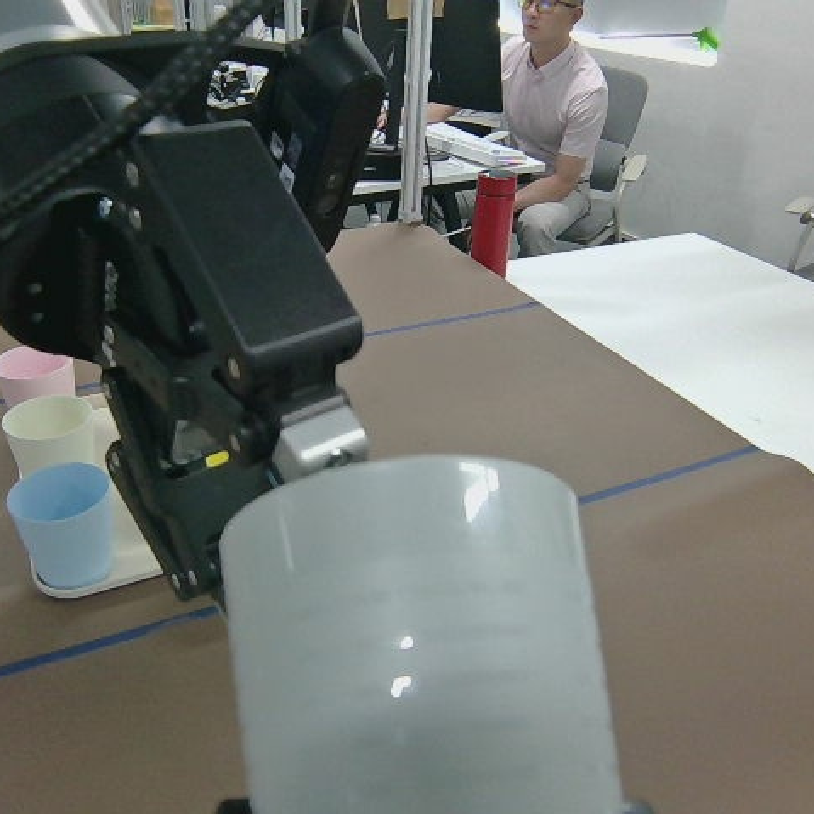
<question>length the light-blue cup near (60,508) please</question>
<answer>About 98 millimetres.</answer>
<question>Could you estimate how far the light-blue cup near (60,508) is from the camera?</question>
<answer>About 648 millimetres.</answer>
